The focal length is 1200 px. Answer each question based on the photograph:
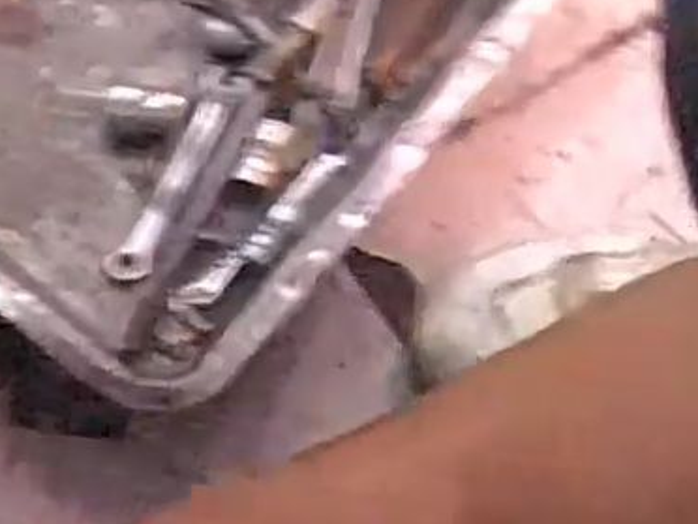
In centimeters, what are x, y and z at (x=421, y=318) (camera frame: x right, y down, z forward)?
(3.5, 2.8, 61.3)

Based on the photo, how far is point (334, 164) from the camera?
650 millimetres

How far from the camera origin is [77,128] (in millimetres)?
646

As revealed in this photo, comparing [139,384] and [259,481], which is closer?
[259,481]

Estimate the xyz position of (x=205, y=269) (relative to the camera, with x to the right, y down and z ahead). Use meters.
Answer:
(-0.074, 0.004, 0.614)

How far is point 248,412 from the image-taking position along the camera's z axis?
1.979ft

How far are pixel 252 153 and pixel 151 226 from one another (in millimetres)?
66

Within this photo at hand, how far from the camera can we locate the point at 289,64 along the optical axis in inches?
24.85

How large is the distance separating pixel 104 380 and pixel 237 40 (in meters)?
0.220

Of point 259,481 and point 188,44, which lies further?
point 188,44

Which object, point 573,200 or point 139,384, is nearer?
point 139,384

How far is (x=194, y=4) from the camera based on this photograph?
671mm

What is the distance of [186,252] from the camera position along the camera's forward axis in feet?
2.016

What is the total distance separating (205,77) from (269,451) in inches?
8.14

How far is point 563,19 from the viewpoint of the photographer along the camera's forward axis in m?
0.713

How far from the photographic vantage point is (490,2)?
0.682 meters

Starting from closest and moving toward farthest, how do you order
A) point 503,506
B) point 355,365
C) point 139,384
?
point 503,506 → point 139,384 → point 355,365

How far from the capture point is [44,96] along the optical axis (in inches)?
25.63

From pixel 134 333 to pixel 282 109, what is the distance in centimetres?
14.6

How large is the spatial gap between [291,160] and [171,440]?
0.527ft

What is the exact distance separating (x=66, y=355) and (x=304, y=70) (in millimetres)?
212

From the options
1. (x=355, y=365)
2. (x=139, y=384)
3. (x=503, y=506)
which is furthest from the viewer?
(x=355, y=365)

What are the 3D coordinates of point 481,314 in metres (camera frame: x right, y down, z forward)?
(0.062, 0.025, 0.597)
